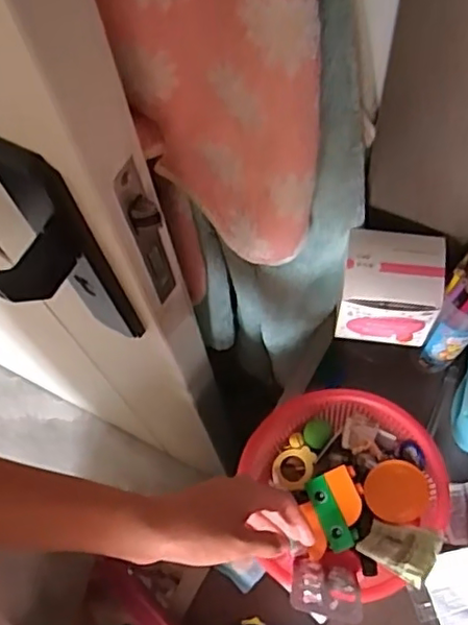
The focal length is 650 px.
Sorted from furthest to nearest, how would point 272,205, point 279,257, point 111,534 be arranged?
point 279,257, point 272,205, point 111,534

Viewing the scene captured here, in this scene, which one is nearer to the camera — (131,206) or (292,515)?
(131,206)

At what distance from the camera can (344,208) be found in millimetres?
498

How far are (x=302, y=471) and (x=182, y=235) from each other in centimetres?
23.4

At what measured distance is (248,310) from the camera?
664 mm

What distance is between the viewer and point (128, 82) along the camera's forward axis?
0.42m

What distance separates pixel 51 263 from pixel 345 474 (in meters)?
0.28

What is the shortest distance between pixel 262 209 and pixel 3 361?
3.321 feet

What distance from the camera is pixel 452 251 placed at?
0.52 metres

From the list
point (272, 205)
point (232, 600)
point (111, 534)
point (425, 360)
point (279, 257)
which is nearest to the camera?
point (111, 534)

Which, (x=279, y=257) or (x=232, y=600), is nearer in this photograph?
(x=279, y=257)

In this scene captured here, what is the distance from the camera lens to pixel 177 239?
57.2 cm

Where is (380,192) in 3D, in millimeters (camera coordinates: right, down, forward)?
(119, -93, 524)

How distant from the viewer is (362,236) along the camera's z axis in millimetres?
530

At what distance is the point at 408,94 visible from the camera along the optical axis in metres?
0.43

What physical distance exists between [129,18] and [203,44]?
4.0cm

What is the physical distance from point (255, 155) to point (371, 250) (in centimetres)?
14.2

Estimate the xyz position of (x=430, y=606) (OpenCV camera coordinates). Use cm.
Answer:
(17.6, 26.3, 54.1)

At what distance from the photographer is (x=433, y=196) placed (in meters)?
0.50

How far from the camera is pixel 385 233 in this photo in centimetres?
52.7

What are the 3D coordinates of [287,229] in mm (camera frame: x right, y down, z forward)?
(38, -56, 456)

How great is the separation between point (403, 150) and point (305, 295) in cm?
16.6
